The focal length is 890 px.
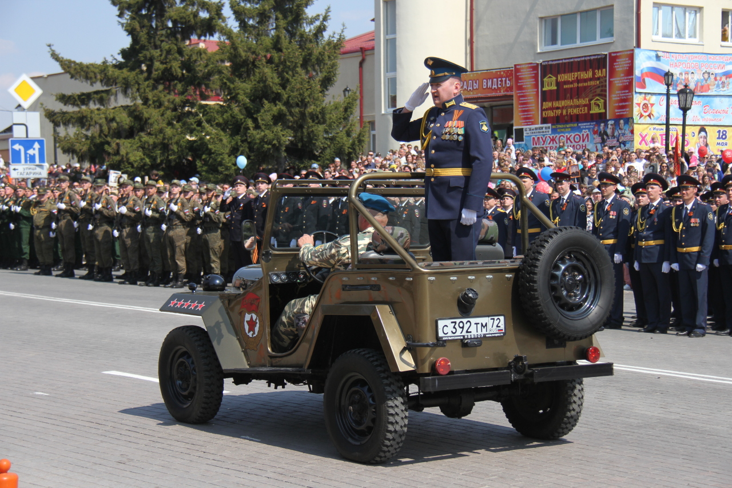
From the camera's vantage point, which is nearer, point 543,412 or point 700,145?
point 543,412

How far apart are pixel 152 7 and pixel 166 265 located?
74.4ft

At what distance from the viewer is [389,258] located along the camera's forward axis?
5430mm

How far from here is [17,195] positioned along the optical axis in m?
25.3

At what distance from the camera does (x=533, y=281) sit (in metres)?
5.19

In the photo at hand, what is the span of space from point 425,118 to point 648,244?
7.11m

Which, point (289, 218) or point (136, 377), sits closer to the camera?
point (289, 218)

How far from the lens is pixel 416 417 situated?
22.6 feet

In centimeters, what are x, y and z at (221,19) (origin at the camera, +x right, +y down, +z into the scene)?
(-614, -955, 3775)

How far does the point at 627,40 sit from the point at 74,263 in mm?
19721

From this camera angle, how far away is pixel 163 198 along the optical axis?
19.7 meters

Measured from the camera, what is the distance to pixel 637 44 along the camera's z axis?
30.1m

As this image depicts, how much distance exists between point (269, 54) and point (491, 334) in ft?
99.3

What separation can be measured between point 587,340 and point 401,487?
1.59 m

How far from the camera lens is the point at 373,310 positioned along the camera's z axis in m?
5.21

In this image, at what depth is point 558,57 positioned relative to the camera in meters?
32.9

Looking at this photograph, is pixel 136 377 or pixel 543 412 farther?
pixel 136 377

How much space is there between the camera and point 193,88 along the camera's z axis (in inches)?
1543

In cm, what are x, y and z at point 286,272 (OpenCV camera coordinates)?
(-57, 20, 639)

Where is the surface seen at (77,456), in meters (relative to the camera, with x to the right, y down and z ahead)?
(-1.89, 1.39, 5.81)

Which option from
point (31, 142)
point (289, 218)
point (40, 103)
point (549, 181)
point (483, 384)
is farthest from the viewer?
point (40, 103)

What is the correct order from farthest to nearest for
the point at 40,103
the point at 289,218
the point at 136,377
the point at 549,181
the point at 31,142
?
the point at 40,103, the point at 31,142, the point at 549,181, the point at 136,377, the point at 289,218

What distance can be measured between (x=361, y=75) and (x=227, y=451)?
39135 millimetres
